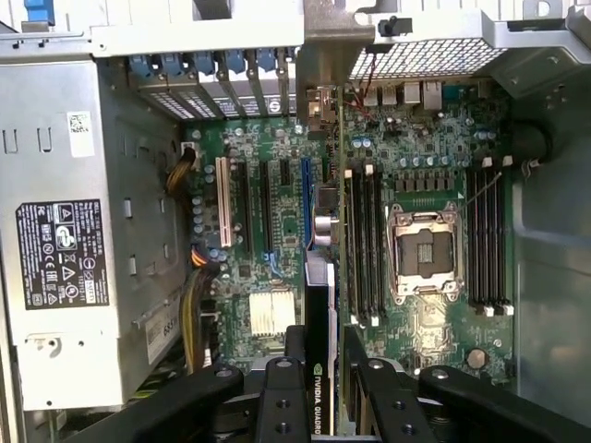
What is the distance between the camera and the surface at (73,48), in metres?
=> 0.205 m
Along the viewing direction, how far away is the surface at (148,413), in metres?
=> 0.086 m
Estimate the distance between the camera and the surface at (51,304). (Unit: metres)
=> 0.219 m
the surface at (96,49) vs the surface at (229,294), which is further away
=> The surface at (229,294)
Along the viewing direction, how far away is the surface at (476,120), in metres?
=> 0.358 m
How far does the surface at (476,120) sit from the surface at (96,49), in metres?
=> 0.329 m
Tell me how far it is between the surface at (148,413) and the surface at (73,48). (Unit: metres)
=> 0.208 m
